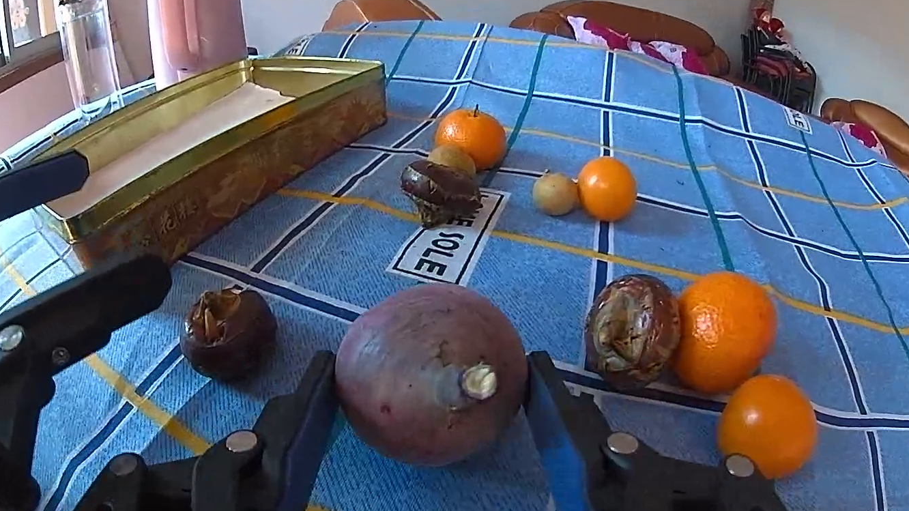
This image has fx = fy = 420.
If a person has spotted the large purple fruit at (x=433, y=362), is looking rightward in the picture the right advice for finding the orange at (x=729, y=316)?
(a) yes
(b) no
a

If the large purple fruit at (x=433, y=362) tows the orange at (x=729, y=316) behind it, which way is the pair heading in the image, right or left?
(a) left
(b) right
a

